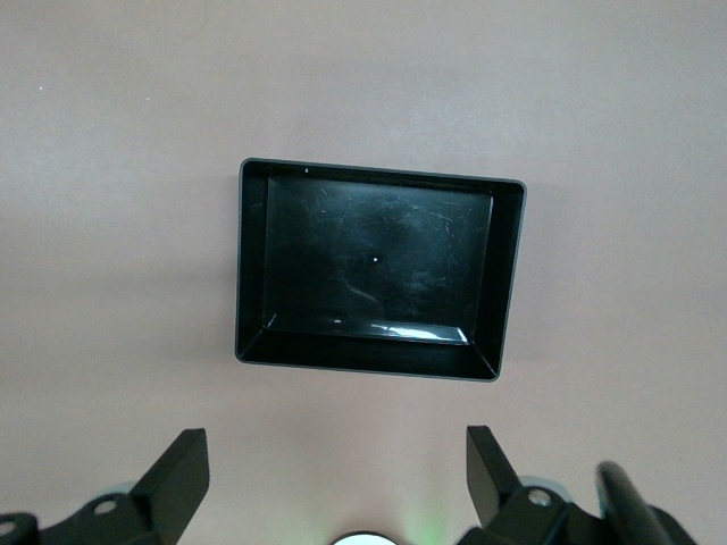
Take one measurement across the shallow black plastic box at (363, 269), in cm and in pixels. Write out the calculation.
Real size ≈ 32.7 cm
Edges: (238, 259), (511, 282)
Size in the image = √((511 − 238)² + (282 − 259)²) = 274 px
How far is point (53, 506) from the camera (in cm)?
68.2
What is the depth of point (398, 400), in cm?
64.1
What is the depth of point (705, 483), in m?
0.661
